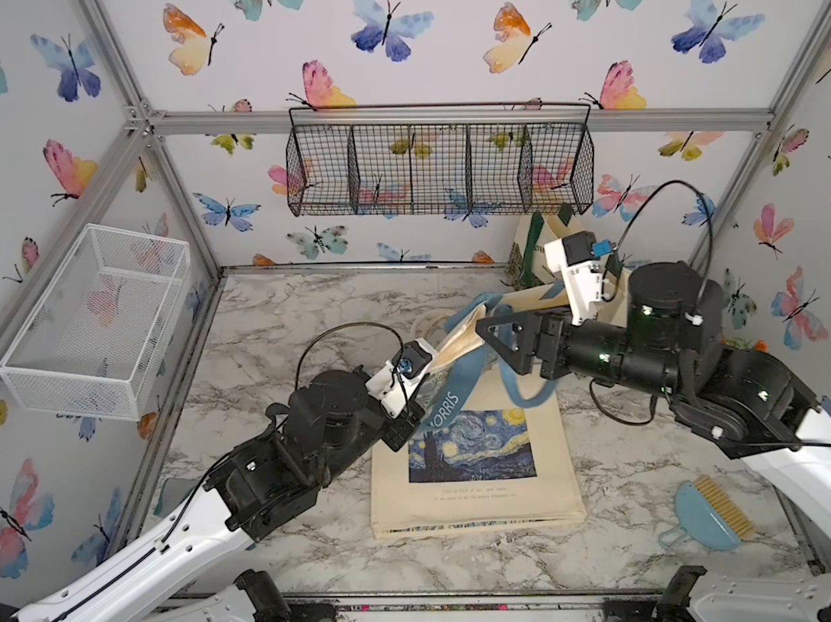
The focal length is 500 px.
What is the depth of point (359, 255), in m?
1.27
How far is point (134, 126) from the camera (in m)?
0.92
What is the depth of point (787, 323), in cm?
95.0
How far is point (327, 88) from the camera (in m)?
0.94
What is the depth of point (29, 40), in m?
0.72
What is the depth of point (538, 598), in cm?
79.7
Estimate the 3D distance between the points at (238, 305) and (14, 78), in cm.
57.8
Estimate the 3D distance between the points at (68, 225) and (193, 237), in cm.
41.2
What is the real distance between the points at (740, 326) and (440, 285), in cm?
66.6
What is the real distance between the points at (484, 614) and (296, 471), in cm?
46.0
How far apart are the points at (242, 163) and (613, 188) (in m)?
0.79
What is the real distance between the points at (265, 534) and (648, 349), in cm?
39.8
